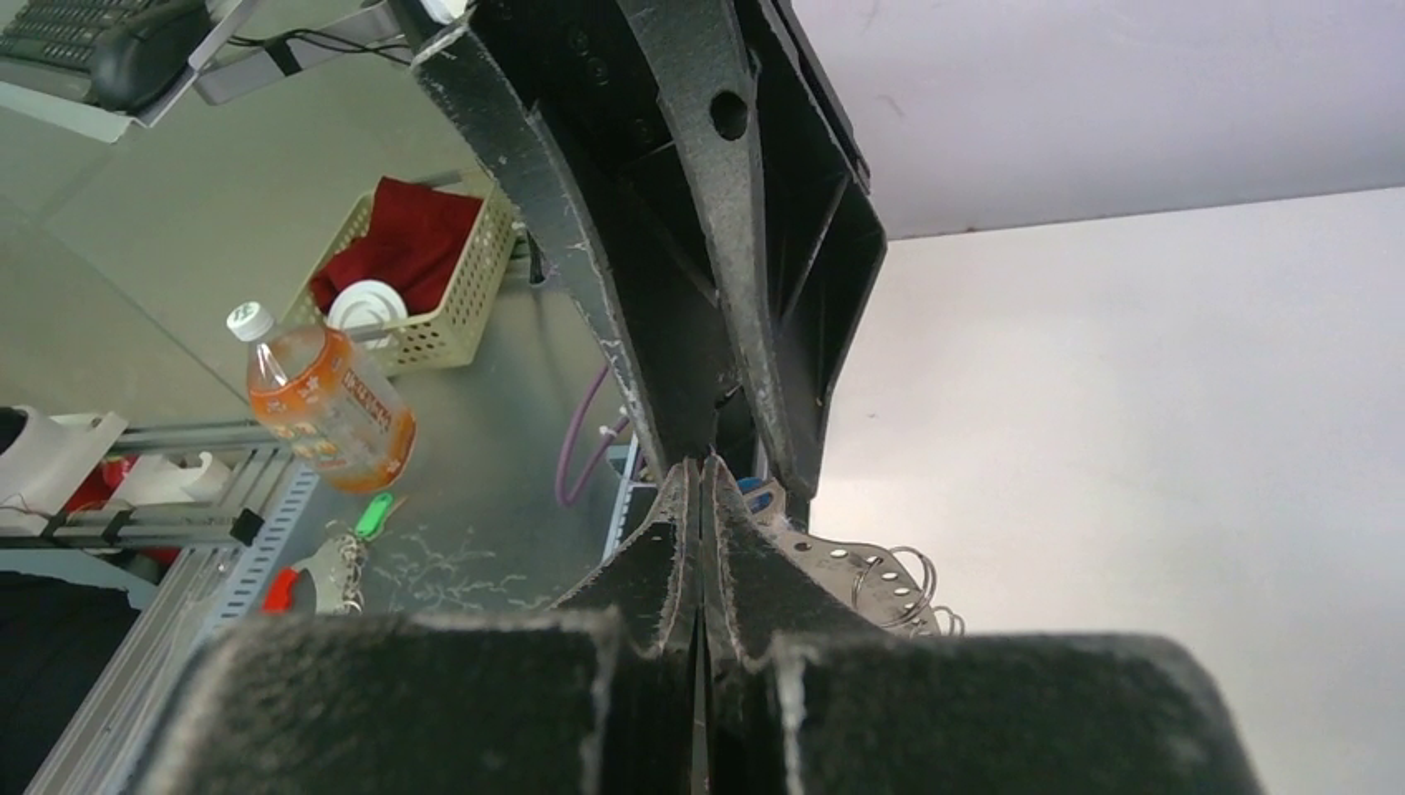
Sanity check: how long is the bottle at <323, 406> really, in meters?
0.199
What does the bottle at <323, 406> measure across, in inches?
4.0
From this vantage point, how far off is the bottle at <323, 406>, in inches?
23.7
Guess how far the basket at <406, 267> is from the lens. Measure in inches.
33.2
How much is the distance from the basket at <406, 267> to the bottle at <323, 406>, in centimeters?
29.3
